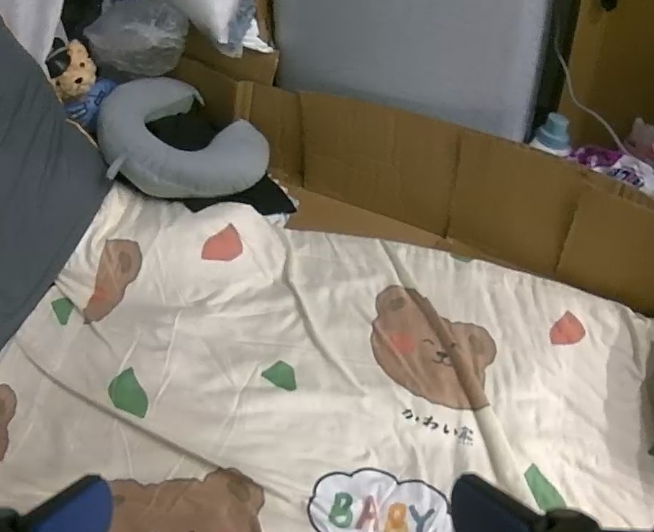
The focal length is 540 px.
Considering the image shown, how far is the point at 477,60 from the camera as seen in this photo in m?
0.814

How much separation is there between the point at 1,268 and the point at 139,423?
0.954ft

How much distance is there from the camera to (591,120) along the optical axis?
93.3 centimetres

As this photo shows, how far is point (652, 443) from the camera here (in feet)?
2.030

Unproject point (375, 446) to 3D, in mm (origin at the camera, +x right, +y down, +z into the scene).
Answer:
(62, 218, 620)

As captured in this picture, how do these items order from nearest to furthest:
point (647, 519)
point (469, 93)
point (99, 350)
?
point (647, 519), point (99, 350), point (469, 93)

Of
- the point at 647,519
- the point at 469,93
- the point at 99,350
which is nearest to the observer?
the point at 647,519

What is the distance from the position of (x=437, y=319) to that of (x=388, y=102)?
0.401 meters

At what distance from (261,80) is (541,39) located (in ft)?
1.597

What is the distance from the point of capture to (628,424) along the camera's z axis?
2.111 feet

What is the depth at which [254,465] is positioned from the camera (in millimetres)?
591

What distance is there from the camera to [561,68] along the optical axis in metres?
0.919

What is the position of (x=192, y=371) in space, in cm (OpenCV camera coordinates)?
(-18.0, 13.9, 68.4)

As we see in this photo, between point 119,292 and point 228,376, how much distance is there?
0.229m

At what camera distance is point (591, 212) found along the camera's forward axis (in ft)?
2.543

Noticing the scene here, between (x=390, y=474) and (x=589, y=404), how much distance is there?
315mm

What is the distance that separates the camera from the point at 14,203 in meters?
0.639

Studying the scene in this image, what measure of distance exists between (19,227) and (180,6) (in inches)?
17.47

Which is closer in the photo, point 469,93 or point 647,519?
point 647,519

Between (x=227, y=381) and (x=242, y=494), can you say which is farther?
(x=227, y=381)

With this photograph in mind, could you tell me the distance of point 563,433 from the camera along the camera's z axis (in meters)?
0.634

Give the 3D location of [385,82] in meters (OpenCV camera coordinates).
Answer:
(0.107, -0.324, 0.892)
